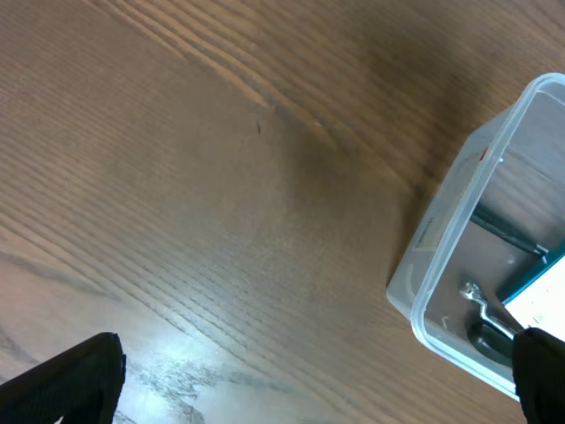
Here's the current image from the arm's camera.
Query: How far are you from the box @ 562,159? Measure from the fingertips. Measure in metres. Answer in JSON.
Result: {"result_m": 0.333}
